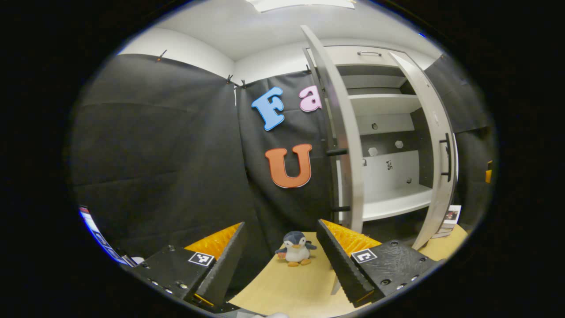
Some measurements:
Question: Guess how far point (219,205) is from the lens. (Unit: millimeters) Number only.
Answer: 690

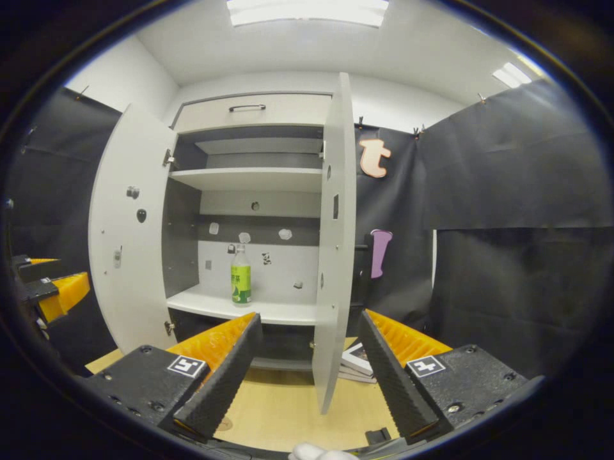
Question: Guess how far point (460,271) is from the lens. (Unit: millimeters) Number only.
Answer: 750

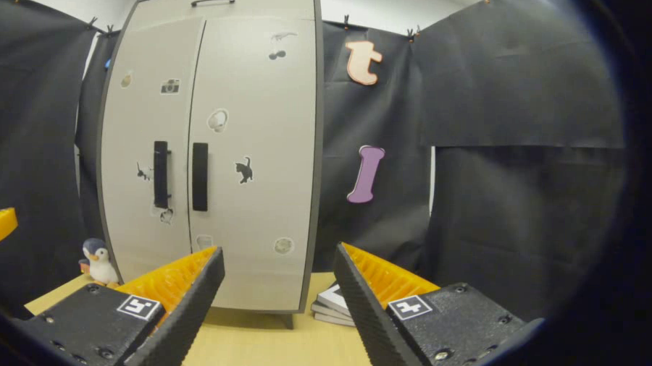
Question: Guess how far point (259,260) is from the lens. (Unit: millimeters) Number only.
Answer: 470

